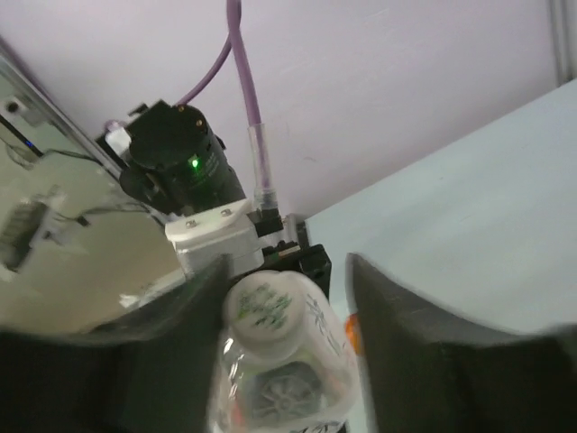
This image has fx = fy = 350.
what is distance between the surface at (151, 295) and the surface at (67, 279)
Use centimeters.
~24.3 cm
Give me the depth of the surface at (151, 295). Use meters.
~1.048 m
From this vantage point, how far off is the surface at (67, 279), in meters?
~1.018 m
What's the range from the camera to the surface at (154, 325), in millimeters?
~74 mm
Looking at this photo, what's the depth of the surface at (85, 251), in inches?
~38.1 in
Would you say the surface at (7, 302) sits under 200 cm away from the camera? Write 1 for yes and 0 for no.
1
